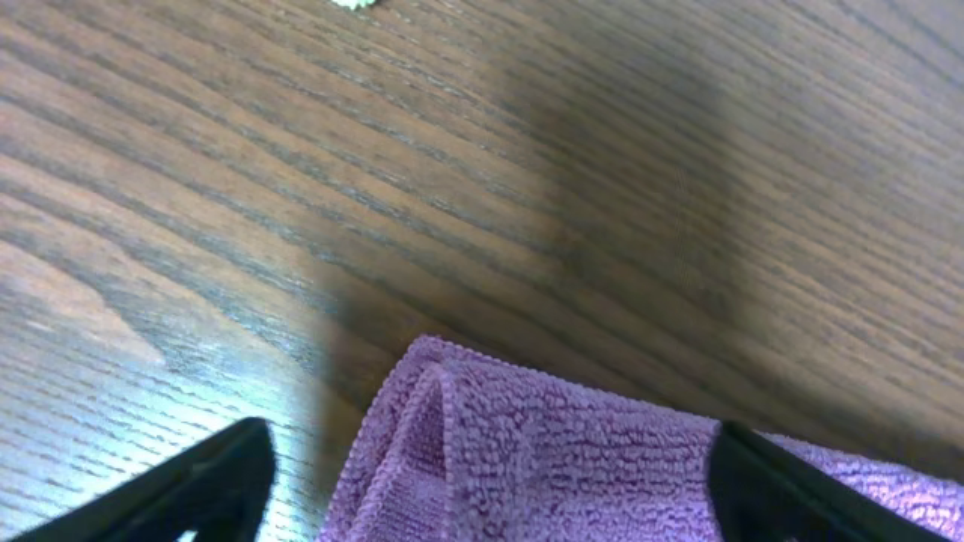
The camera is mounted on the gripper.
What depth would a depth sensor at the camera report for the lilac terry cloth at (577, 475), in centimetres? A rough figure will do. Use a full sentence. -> The lilac terry cloth is at a depth of 12 cm.
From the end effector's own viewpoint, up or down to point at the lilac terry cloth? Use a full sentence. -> From the wrist cam's viewpoint, getting the tool on the lilac terry cloth means going down.
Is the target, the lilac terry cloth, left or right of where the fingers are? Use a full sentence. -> Horizontally, the lilac terry cloth is offset from the gripper to the right.
